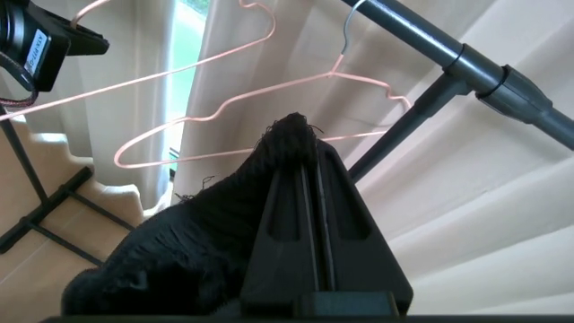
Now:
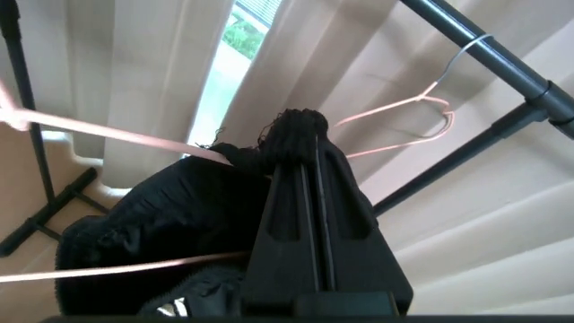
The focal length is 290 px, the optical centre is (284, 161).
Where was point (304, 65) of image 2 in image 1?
[252, 50]
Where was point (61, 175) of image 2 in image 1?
[57, 175]
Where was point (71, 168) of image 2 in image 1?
[67, 167]
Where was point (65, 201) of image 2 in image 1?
[59, 200]
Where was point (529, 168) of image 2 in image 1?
[502, 152]
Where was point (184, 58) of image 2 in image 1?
[140, 52]
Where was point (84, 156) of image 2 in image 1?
[79, 156]
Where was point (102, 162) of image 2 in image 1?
[93, 161]
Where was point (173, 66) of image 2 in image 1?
[133, 61]
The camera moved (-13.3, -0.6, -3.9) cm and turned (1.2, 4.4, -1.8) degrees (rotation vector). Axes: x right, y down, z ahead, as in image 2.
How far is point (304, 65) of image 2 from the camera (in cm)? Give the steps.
In image 1: (252, 50)
Lens distortion: small
With the camera's turn undone = (252, 50) rotated by (-1.2, -4.4, 1.8) degrees = (233, 54)
Shift in x = 233 − 304 = -71 px
Pixels from centre = 233 − 284 = -51 px
Depth = (focal length × move right − pixels from centre × move ahead) ÷ shift = (290 × (-13.3) − (-51) × (-3.9)) ÷ (-71) = (-3857 − 198.9) ÷ (-71) = -4055.9 ÷ (-71) = 57.1 cm
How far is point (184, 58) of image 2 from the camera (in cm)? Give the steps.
In image 1: (140, 52)
Lens distortion: small
With the camera's turn undone = (140, 52) rotated by (-1.2, -4.4, 1.8) degrees = (116, 50)
Shift in x = 116 − 184 = -68 px
Pixels from centre = 116 − 284 = -168 px
Depth = (focal length × move right − pixels from centre × move ahead) ÷ shift = (290 × (-13.3) − (-168) × (-3.9)) ÷ (-68) = (-3857 − 655.2) ÷ (-68) = -4512.2 ÷ (-68) = 66.4 cm
